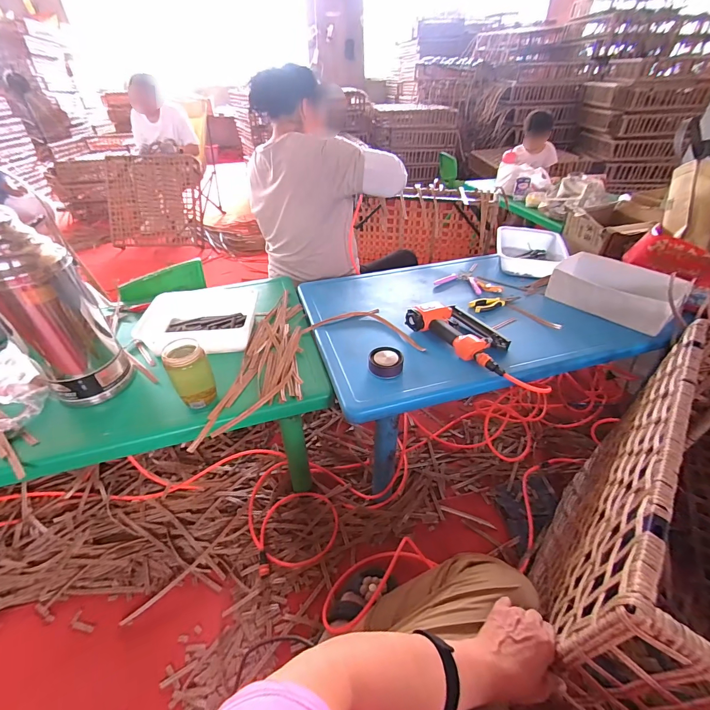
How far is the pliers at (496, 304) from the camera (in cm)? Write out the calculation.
Edges: (468, 306), (518, 298)
Real size parallel to the image plane ≈ 14.8 cm
Apparent size = √((518 − 468)² + (306 − 298)²) = 51 px
Focal length ≈ 360 px
Distance = focal length × real size ÷ apparent size = 360 × 14.8 ÷ 51 = 104.5 cm
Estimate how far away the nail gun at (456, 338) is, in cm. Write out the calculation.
Edges: (405, 313), (505, 373)
Real size parallel to the image plane ≈ 28.2 cm
Apparent size = √((505 − 405)² + (373 − 313)²) = 117 px
Distance = focal length × real size ÷ apparent size = 360 × 28.2 ÷ 117 = 86.8 cm
